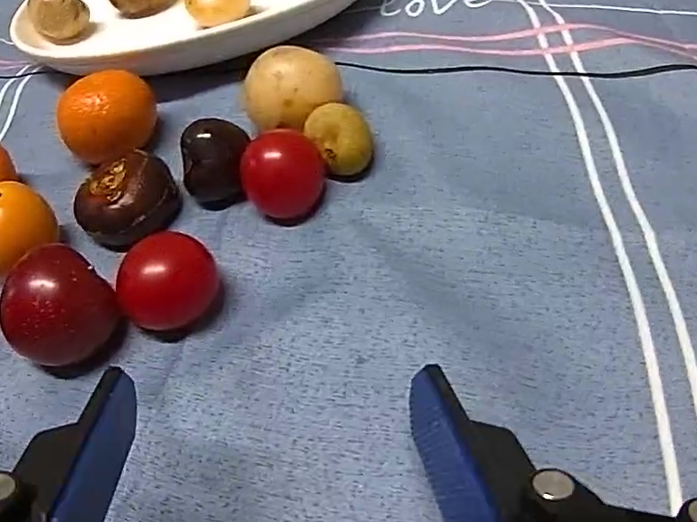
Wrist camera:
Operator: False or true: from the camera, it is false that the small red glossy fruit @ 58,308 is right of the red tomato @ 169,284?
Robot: true
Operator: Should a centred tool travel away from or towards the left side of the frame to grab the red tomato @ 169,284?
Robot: towards
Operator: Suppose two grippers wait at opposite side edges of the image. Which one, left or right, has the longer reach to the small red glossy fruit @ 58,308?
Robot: right
